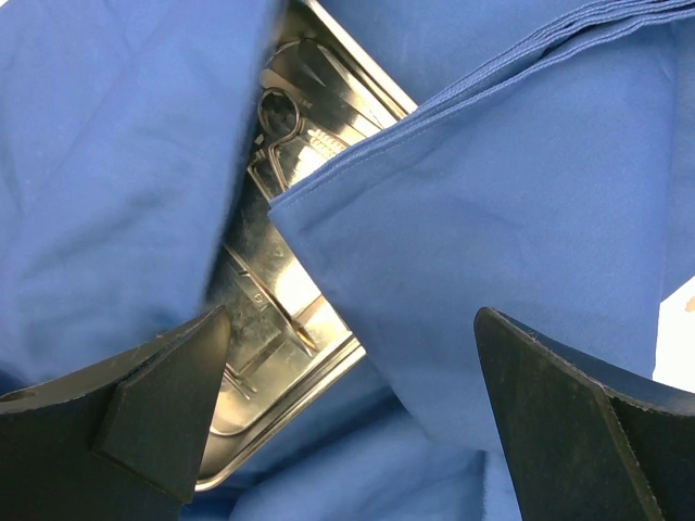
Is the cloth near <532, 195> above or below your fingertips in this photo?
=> Above.
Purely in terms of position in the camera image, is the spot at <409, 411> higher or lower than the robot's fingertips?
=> Lower.
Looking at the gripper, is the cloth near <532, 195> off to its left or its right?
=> Right.
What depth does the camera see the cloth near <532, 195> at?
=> ~17.1 cm.
